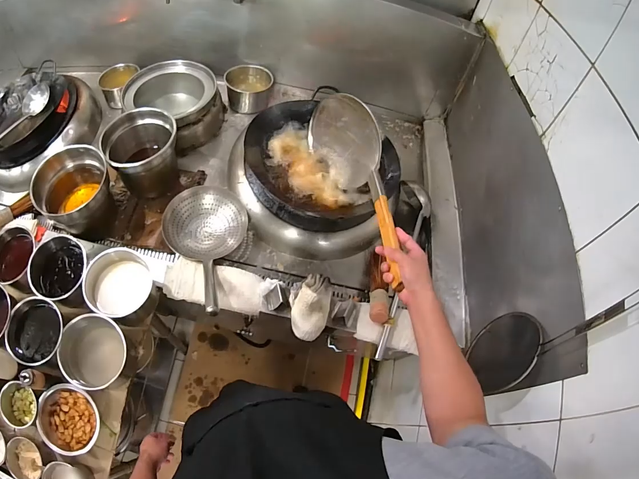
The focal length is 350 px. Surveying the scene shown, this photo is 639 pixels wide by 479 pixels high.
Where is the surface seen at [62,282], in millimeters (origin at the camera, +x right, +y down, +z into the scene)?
(-627, 107, 692)

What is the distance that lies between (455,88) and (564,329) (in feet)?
3.049

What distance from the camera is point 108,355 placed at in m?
0.669

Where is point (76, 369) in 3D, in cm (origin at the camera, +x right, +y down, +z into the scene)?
(-54.0, 30.1, 61.8)

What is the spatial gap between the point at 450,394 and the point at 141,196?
952 millimetres

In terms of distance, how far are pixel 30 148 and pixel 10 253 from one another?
1.307 feet

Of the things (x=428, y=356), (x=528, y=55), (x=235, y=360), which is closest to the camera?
(x=428, y=356)

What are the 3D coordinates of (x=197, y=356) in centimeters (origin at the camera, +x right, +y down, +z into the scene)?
(-50.3, 49.7, 135.4)

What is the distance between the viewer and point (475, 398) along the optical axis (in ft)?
1.528

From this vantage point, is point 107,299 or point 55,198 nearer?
point 107,299

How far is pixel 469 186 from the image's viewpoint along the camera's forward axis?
3.269ft

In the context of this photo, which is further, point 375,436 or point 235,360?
point 235,360

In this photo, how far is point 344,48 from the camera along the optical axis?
1.127m

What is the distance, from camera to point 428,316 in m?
0.572

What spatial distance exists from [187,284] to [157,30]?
99.2 centimetres

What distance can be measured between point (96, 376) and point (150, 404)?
1.958 feet

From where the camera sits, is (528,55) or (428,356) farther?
(528,55)

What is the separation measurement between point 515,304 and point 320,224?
1.727 feet

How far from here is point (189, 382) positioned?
128.3 centimetres

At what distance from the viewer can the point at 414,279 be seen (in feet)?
1.976

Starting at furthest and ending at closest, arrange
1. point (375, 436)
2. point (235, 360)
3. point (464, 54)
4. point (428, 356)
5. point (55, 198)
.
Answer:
1. point (235, 360)
2. point (464, 54)
3. point (55, 198)
4. point (428, 356)
5. point (375, 436)

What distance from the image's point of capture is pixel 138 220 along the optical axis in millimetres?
919

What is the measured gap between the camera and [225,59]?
1140 millimetres
